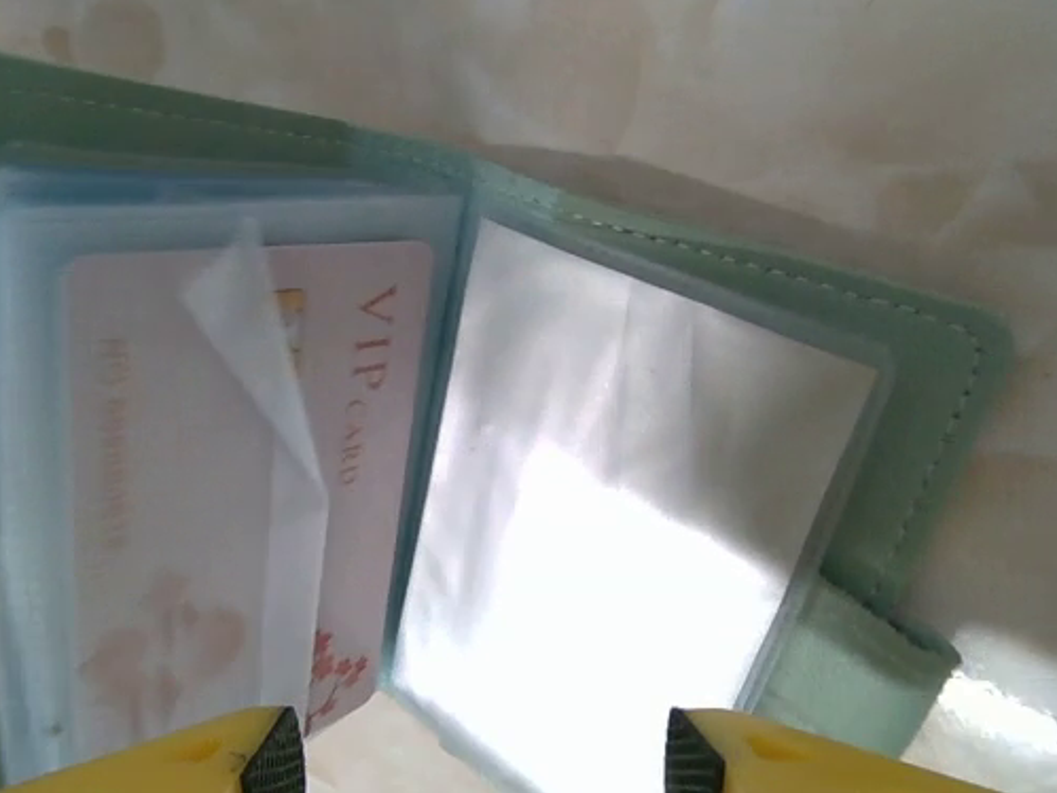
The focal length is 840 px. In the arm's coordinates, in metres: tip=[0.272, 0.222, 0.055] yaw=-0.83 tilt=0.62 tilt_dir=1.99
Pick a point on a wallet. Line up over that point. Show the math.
Wallet: at (685, 444)
Where the gripper would land: (646, 598)
Offset right in the picture ~ 0.005 m
Offset up in the picture ~ 0.025 m
Picture right, in the arm's axes = (cos(yaw), sin(yaw)) = (cos(-0.83), sin(-0.83)) = (0.675, -0.738)
Picture up, in the arm's axes = (-sin(yaw), cos(yaw)) = (0.738, 0.675)
Move = offset right * picture right + offset up * picture up = 0.005 * (0.675, -0.738) + 0.025 * (0.738, 0.675) = (0.022, 0.013) m
Target = tip + move = (0.272, 0.222) + (0.022, 0.013) = (0.294, 0.235) m
Distance to move = sqrt(0.022**2 + 0.013**2) = 0.026 m
Already lined up (within 0.02 m)? 0.026 >= 0.02, so no
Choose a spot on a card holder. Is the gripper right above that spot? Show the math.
Card holder: at (37, 132)
Where the gripper would land: (646, 598)
Offset right in the picture ~ -0.043 m
Offset up in the picture ~ 0.066 m
Picture right, in the arm's axes = (cos(yaw), sin(yaw)) = (cos(-0.83), sin(-0.83)) = (0.675, -0.738)
Picture up, in the arm's axes = (-sin(yaw), cos(yaw)) = (0.738, 0.675)
Move = offset right * picture right + offset up * picture up = -0.043 * (0.675, -0.738) + 0.066 * (0.738, 0.675) = (0.020, 0.076) m
Target = tip + move = (0.272, 0.222) + (0.020, 0.076) = (0.292, 0.298) m
Distance to move = sqrt(0.020**2 + 0.076**2) = 0.079 m
Lined up (within 0.02 m)? 0.079 >= 0.02, so no
